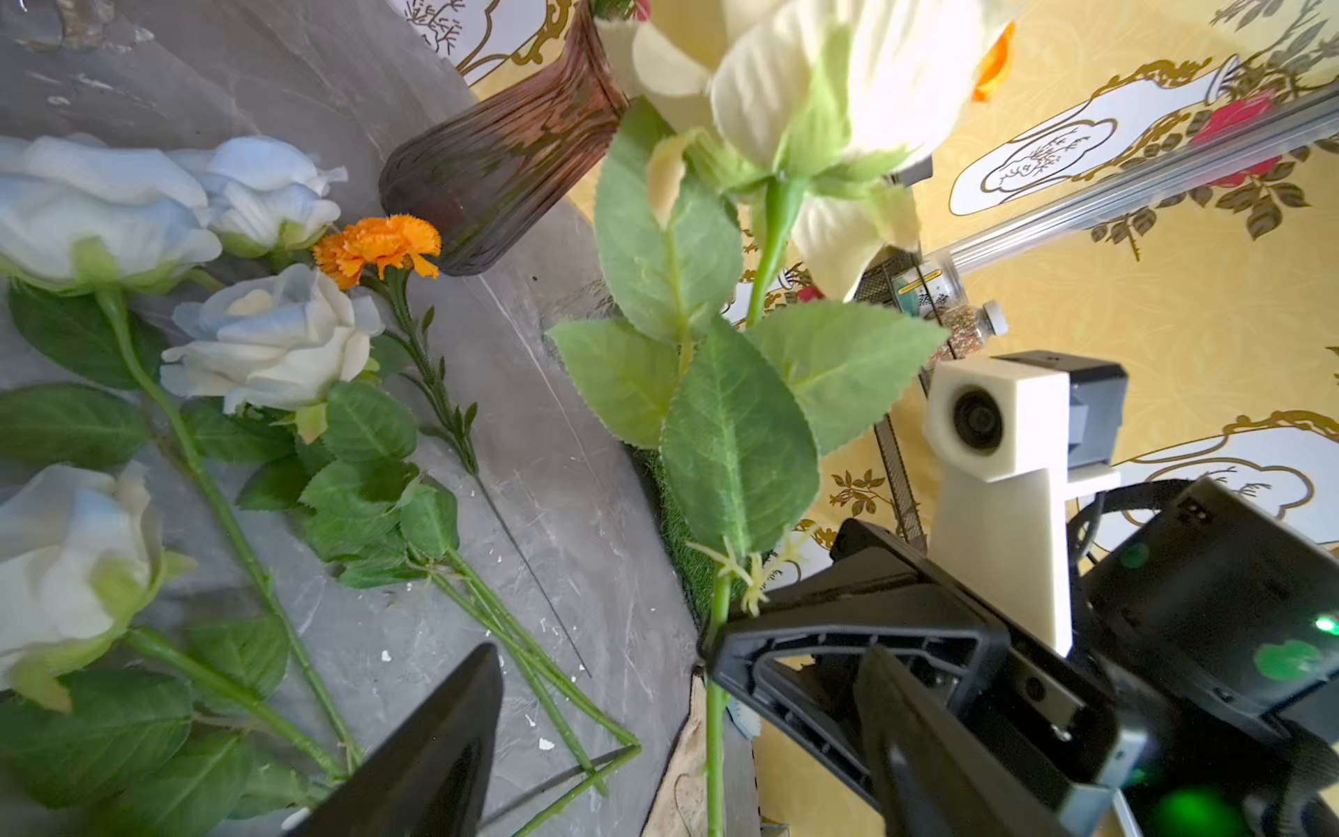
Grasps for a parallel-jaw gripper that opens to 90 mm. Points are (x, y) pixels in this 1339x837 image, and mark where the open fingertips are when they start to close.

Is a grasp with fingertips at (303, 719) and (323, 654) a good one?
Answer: No

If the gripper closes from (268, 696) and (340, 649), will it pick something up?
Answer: Yes

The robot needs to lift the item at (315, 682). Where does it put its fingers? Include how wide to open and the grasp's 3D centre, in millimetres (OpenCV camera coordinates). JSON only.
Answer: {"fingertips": [[284, 709], [340, 664]], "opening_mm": 28, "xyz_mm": [-187, 136, 242]}

